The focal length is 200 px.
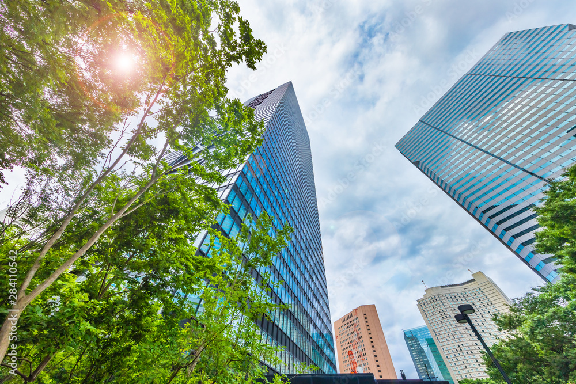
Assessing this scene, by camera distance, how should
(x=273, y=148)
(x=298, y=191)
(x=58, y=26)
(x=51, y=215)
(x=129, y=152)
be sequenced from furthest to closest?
(x=298, y=191)
(x=273, y=148)
(x=129, y=152)
(x=51, y=215)
(x=58, y=26)

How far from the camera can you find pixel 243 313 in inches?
246

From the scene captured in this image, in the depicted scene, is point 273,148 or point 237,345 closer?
point 237,345

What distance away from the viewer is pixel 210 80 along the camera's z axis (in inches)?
317

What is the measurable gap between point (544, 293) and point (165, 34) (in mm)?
30184

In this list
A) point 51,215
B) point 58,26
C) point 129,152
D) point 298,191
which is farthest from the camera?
point 298,191

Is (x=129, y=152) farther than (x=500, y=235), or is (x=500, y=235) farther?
(x=500, y=235)

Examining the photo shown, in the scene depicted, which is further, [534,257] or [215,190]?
[534,257]

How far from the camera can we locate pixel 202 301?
1266 centimetres

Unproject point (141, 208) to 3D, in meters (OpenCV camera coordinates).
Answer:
(-5.15, 0.57, 7.00)

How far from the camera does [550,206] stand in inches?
506

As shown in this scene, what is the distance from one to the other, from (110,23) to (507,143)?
247 ft

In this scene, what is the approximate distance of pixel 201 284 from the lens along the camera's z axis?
6410 mm

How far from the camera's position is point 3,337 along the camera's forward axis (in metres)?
3.22

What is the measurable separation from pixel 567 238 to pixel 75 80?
2564cm

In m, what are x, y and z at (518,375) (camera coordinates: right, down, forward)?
(18.05, 14.41, 15.64)

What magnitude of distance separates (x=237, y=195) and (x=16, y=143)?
1508 cm

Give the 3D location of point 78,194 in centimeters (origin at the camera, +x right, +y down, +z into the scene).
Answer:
(-689, 9, 655)

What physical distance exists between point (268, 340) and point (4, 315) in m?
19.2

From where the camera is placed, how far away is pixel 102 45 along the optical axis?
5980mm

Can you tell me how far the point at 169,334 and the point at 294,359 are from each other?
79.3 ft

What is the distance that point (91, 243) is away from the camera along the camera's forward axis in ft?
15.1

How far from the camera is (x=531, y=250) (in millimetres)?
40812
